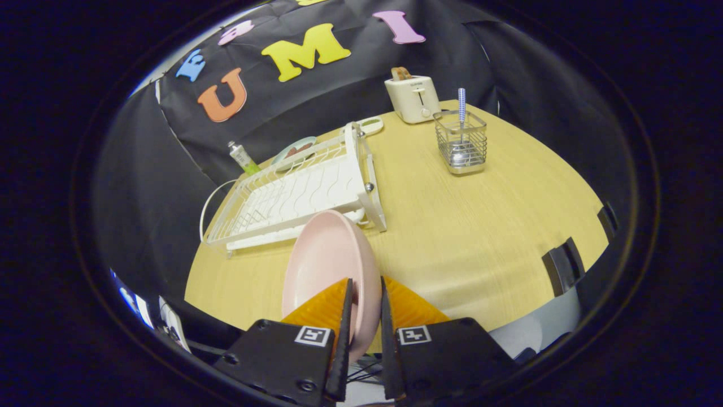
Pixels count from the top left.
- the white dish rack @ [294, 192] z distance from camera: 43 centimetres.
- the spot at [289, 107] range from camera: 64 centimetres.
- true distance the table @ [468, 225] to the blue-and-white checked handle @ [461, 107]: 22 centimetres.
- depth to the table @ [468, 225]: 23 centimetres.
